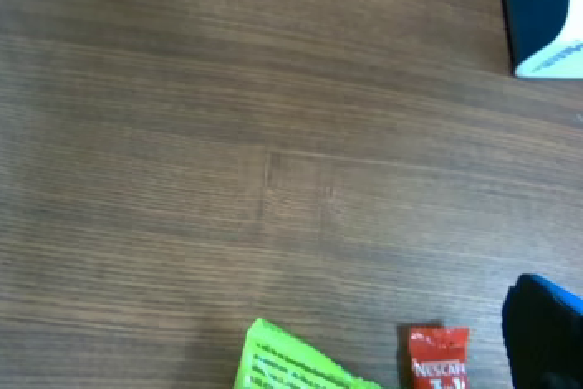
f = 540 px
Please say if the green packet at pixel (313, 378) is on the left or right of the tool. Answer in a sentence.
With the gripper as reference, the green packet at pixel (313, 378) sits to the right.
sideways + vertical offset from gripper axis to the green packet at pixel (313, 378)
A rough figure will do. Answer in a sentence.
To center the green packet at pixel (313, 378) on the tool axis, the gripper moves 0.03 meters right and 0.15 meters down.
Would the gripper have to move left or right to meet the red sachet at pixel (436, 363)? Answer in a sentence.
For alignment with the red sachet at pixel (436, 363), the direction of travel is right.
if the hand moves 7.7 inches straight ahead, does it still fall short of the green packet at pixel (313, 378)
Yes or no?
no
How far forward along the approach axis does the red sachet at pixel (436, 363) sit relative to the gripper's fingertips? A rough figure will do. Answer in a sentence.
Ignoring sideways offset, the red sachet at pixel (436, 363) is ahead of the fingertips along the tool axis by 0.13 meters.
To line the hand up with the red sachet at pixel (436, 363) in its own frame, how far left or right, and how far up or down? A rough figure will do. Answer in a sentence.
Aligning the claw with the red sachet at pixel (436, 363) in the tool frame takes 0.10 meters right and 0.17 meters down.
